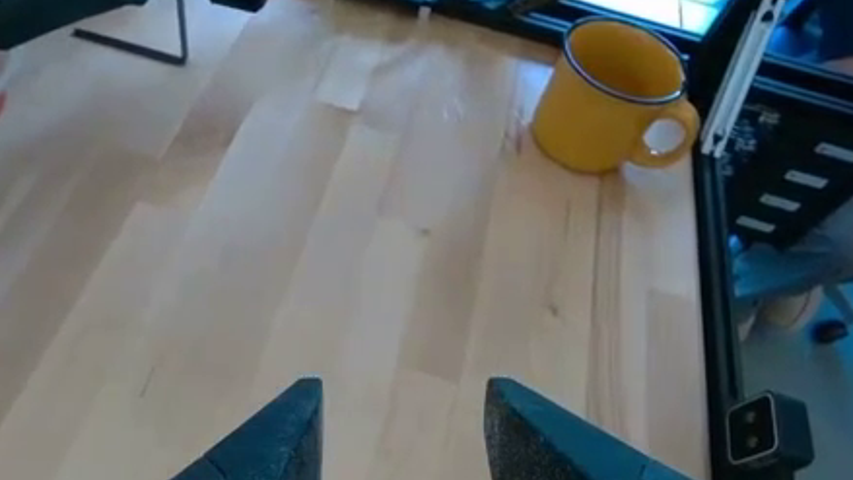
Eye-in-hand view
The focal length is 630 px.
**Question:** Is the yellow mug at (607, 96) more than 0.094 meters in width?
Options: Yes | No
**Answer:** Yes

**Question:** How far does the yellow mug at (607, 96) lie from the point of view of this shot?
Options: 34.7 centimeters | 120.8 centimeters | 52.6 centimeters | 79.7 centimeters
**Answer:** 52.6 centimeters

